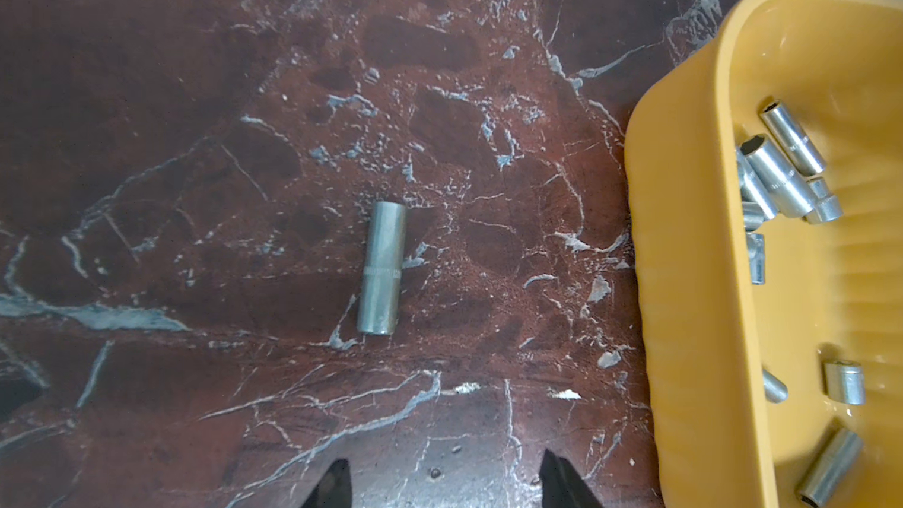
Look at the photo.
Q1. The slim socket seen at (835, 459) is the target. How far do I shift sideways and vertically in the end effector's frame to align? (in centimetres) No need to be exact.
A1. 21 cm to the right and 11 cm down.

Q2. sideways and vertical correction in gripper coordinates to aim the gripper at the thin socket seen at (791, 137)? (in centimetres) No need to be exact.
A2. 19 cm to the right and 4 cm up.

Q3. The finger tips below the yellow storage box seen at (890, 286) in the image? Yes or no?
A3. Yes.

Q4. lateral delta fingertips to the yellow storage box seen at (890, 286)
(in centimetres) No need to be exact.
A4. 24 cm to the right.

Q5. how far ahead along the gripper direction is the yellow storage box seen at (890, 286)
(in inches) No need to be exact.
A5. ~5 in.

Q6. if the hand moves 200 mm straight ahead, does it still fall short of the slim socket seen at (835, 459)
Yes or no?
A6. No.

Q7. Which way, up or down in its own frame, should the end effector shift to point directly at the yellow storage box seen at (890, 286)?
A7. Down.

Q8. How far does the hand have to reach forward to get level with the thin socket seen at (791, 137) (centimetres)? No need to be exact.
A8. ~17 cm.

